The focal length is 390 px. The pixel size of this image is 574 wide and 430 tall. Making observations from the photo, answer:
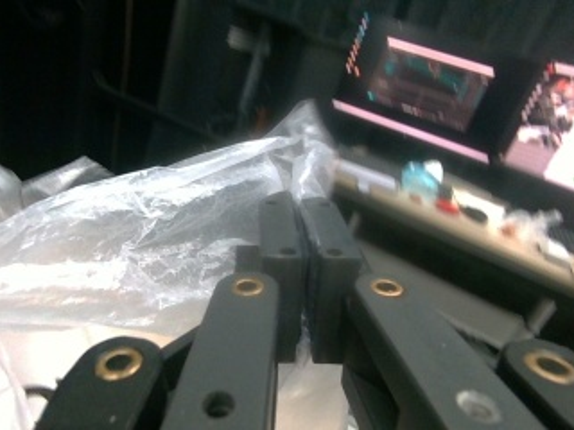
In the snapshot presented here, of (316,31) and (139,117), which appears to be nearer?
(139,117)

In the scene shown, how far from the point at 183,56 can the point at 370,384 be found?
4.941 feet

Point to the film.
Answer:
(153, 233)

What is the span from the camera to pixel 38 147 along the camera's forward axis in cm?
137.8

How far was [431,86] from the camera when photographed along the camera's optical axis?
1.397m

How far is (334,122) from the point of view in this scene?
5.260 feet

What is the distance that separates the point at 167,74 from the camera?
53.49 inches

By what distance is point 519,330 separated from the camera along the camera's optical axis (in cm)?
149.0

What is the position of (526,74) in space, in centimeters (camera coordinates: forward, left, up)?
(127.6, -75.6, 44.7)

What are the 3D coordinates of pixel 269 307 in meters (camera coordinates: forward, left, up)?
(0.067, 0.003, -0.016)

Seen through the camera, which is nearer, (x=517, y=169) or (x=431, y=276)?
(x=517, y=169)

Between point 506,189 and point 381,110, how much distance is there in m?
0.520

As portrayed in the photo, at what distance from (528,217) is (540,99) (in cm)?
39.1

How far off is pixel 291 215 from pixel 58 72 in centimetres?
151.0

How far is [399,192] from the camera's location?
122.0cm

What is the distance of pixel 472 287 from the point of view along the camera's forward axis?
5.140 feet

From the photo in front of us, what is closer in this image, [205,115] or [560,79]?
[560,79]

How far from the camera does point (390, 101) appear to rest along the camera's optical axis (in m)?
1.459
